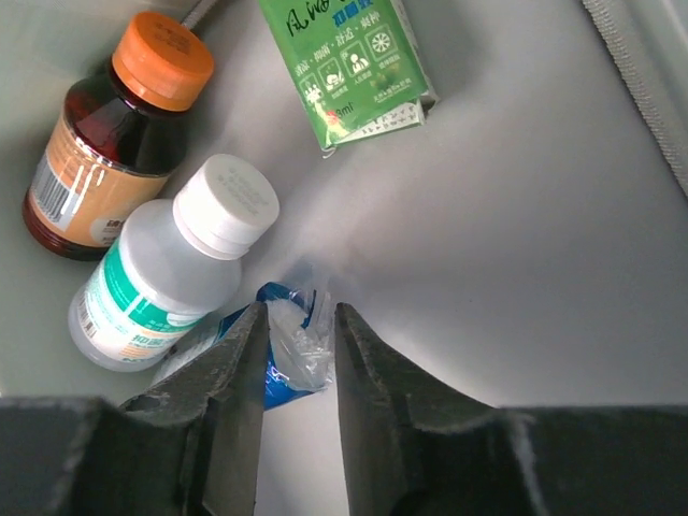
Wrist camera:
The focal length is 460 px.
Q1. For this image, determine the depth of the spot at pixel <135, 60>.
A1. 134 mm

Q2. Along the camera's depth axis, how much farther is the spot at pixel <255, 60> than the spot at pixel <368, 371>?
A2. 64 mm

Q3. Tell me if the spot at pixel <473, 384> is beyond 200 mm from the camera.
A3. Nope

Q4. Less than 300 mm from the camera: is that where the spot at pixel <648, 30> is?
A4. Yep

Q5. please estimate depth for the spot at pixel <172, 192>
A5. 181 mm

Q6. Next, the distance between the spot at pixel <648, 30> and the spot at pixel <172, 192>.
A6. 156 mm

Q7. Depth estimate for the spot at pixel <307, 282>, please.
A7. 166 mm

